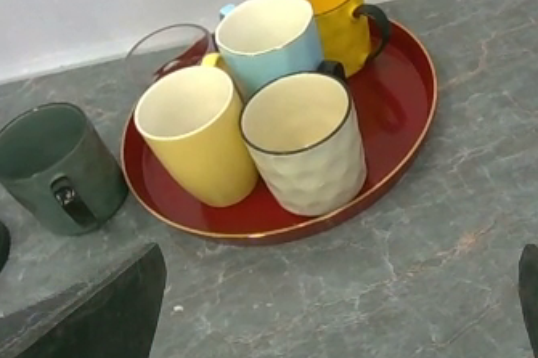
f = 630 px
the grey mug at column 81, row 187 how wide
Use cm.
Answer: The grey mug at column 81, row 187 has a width of 8.5 centimeters.
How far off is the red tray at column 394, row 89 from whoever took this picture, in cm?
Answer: From the lens, the red tray at column 394, row 89 is about 59.8 centimeters away.
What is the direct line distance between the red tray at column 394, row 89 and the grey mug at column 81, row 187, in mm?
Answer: In the real scene, the red tray at column 394, row 89 and the grey mug at column 81, row 187 are separated by 292 millimeters, point to point.
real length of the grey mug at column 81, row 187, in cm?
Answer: The real-world length of the grey mug at column 81, row 187 comes to approximately 12.0 centimeters.
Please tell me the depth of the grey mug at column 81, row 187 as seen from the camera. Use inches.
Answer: From the lens, the grey mug at column 81, row 187 is about 20.5 inches away.
